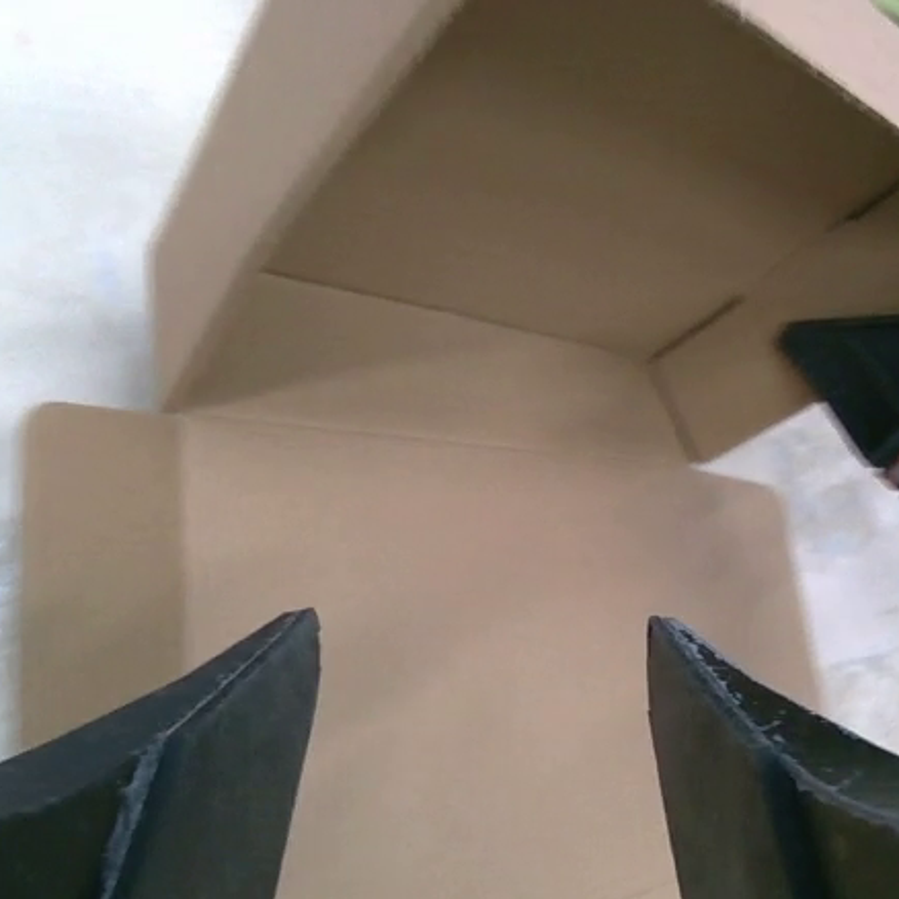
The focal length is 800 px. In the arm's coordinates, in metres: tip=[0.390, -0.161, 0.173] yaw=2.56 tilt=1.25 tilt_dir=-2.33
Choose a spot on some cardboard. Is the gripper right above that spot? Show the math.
Cardboard: at (485, 255)
Going straight down, the gripper lands at: (278, 711)
Gap right in the picture ≈ 0.046 m
Gap up in the picture ≈ 0.168 m
Picture right, in the arm's axes = (cos(yaw), sin(yaw)) = (cos(2.56), sin(2.56)) = (-0.836, 0.549)
Picture up, in the arm's axes = (-sin(yaw), cos(yaw)) = (-0.549, -0.836)
Move = gap right · picture right + gap up · picture up = 0.046 · (-0.836, 0.549) + 0.168 · (-0.549, -0.836) = (-0.131, -0.115) m
Target = tip + move = (0.390, -0.161) + (-0.131, -0.115) = (0.259, -0.276) m
Length of the move = √((-0.131)² + (-0.115)²) = 0.174 m
Lined up (within 0.02 m)? 0.174 ≥ 0.02, so no
